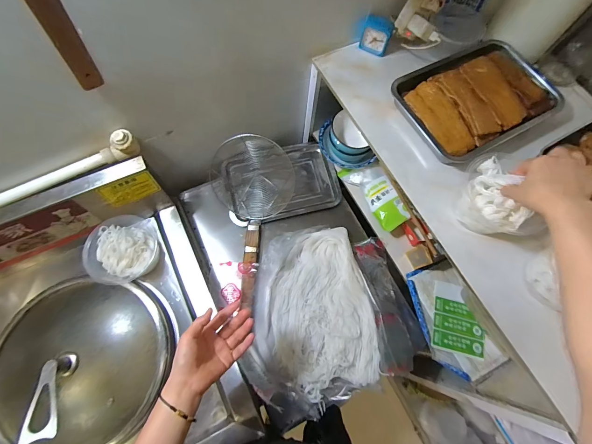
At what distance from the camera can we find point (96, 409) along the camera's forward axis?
511 mm

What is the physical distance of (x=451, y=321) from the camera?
2.178 ft

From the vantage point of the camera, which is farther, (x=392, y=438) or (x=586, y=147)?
(x=392, y=438)

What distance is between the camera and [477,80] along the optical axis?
1.778 feet

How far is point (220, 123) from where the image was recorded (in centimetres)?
68.3

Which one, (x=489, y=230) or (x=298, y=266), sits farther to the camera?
(x=298, y=266)

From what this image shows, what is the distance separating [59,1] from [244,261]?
52.7 cm

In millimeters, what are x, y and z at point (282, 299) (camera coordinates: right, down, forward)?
(-32, 186, 689)

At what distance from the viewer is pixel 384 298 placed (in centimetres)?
70.8

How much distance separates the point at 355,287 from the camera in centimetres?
69.0

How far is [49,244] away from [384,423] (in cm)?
135.3

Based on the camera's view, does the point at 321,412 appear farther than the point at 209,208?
No

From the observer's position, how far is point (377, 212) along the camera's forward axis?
2.373 ft

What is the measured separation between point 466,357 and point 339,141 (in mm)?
588

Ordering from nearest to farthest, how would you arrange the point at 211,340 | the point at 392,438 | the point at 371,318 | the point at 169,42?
the point at 211,340 → the point at 169,42 → the point at 371,318 → the point at 392,438

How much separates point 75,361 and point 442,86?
0.84 meters

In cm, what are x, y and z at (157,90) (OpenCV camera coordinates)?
(-25.5, -24.1, 52.7)

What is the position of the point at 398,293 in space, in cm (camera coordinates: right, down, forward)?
(25.3, 17.8, 71.2)

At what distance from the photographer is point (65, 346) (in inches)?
22.01

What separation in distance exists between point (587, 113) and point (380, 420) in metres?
1.27

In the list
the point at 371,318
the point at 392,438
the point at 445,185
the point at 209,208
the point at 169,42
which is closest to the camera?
the point at 169,42

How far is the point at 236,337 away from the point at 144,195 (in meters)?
0.35

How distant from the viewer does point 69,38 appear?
368 mm
